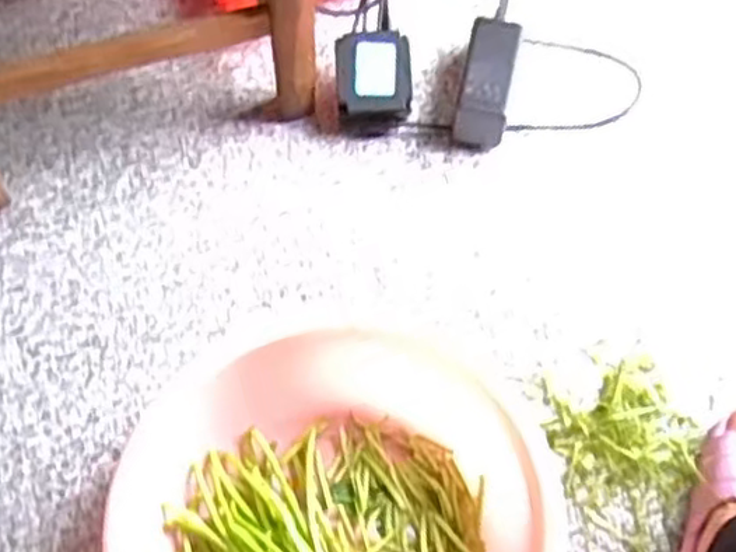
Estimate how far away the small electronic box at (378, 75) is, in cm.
87.7
